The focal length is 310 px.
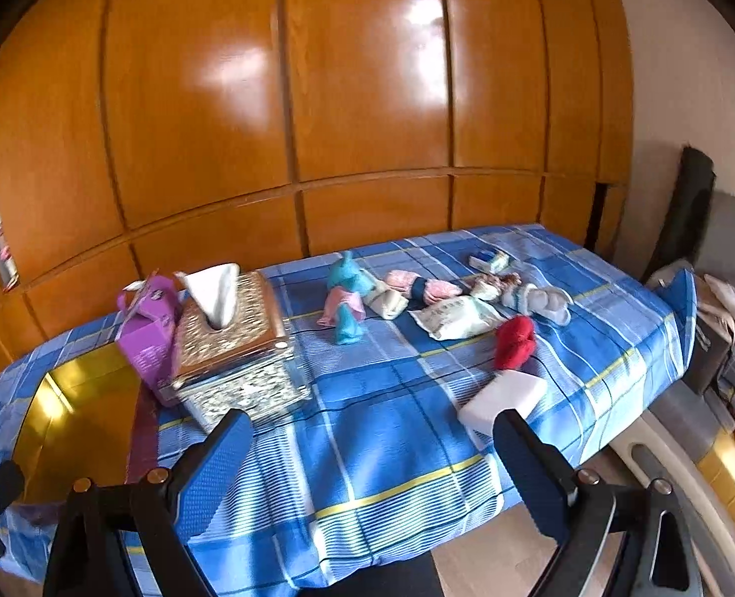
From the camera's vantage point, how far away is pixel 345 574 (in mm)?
183

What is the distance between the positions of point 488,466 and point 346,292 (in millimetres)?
291

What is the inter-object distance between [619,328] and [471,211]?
511 mm

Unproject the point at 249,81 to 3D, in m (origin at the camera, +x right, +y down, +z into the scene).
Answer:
(-0.228, -0.426, 0.457)

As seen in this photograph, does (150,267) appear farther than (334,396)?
Yes

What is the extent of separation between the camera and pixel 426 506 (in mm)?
216

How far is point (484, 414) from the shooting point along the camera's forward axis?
26.3cm

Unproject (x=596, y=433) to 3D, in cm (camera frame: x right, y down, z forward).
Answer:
(29.4, 16.6, 28.3)

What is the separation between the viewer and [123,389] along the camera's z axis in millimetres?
339

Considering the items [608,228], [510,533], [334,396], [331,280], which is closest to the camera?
[334,396]

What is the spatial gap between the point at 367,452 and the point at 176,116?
646 mm

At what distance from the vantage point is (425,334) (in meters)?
0.417

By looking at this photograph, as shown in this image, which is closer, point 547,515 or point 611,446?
point 547,515

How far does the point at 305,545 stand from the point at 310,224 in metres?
0.600

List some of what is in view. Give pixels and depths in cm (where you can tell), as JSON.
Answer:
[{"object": "red rolled sock", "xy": [516, 342], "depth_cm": 33.7}, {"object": "grey-white sock", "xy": [549, 302], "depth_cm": 40.2}, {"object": "white soft packet", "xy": [459, 317], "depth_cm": 39.8}, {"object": "white sponge block", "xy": [504, 402]}]

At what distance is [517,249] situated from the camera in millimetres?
662

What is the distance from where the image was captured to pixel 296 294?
524 mm

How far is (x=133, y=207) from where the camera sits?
47.8 cm
